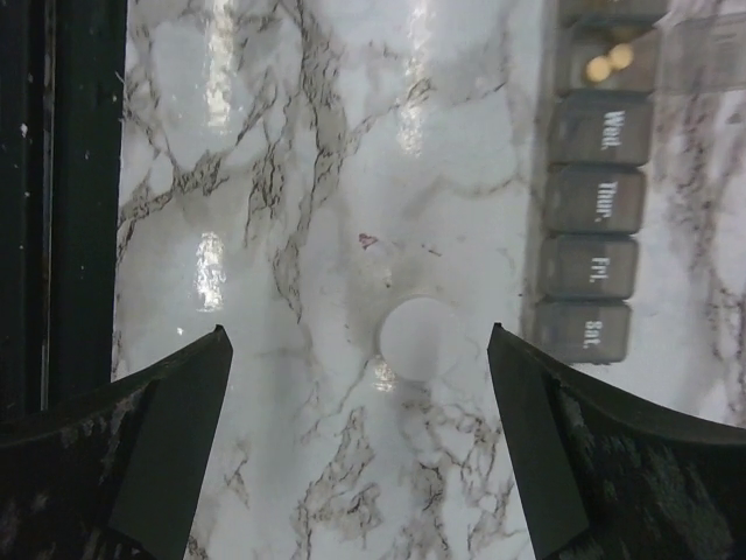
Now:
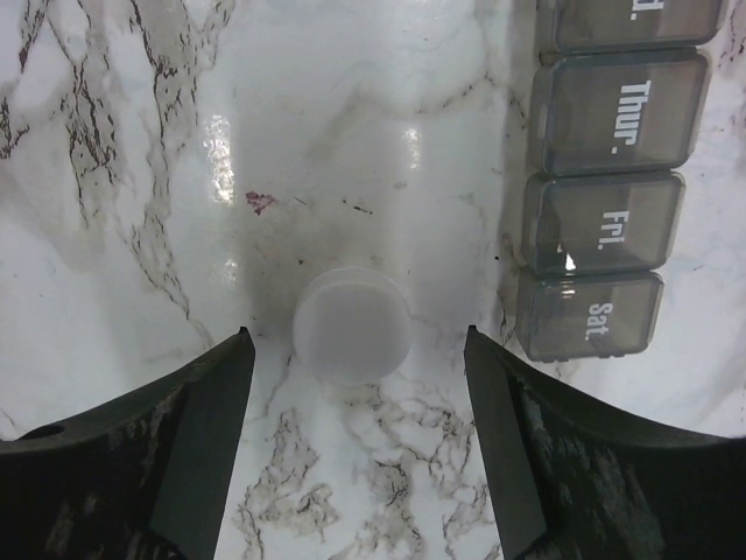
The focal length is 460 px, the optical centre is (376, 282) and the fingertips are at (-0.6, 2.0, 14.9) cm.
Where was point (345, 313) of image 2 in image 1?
[418, 323]
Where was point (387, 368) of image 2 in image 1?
[440, 372]
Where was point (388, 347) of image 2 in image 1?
[442, 355]
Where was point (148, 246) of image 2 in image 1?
[284, 265]
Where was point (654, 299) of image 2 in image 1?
[627, 321]
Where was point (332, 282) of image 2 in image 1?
[408, 302]
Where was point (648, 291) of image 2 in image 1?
[623, 314]
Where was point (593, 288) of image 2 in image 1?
[588, 309]
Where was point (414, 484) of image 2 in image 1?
[448, 489]
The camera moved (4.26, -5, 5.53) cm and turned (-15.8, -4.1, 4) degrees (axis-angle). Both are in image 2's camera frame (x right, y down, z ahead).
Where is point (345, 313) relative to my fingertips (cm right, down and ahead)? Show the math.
Match in image 1: (418, 323)
Lens distortion: small
With the camera's turn undone = (418, 323) rotated by (15.8, 4.1, -4) degrees = (451, 191)
Disparity in y = 191 - 313 = -122 px
Pixels from centre = 191 - 282 = -91 px
Depth = (focal length · move down - pixels from centre · move ahead) / disparity = (460 · (-5) - (-91) · 5.53) / (-122) = (-2300 - (-503.23)) / (-122) = -1796.77 / (-122) = 14.7 cm
Right of the camera = (x - centre x) · depth / focal length = (345 - 376) · 14.7 / 460 = -1.0 cm
Down from the camera = (y - centre y) · depth / focal length = (313 - 282) · 14.7 / 460 = 1.0 cm
From the fingertips = (right, down, depth) - fingertips = (-1.0, 1.0, 14.7) - (-0.6, 2.0, 14.9) = (-0.4, -1.0, -0.2) cm
Between the fingers? maybe
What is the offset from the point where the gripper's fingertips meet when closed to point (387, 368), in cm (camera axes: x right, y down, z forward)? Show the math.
Match in image 1: (440, 372)
Lens distortion: small
With the camera's turn undone = (440, 372) rotated by (15.8, 4.1, -4) degrees = (475, 238)
Disparity in y = 238 - 368 = -130 px
Pixels from centre = 238 - 282 = -44 px
Depth = (focal length · move down - pixels from centre · move ahead) / disparity = (460 · (-5) - (-44) · 5.53) / (-130) = (-2300 - (-243.32)) / (-130) = -2056.68 / (-130) = 15.8 cm
Right of the camera = (x - centre x) · depth / focal length = (387 - 376) · 15.8 / 460 = 0.4 cm
Down from the camera = (y - centre y) · depth / focal length = (368 - 282) · 15.8 / 460 = 3.0 cm
From the fingertips = (right, down, depth) - fingertips = (0.4, 3.0, 15.8) - (-0.6, 2.0, 14.9) = (1.0, 1.0, 0.9) cm
Between the fingers? maybe
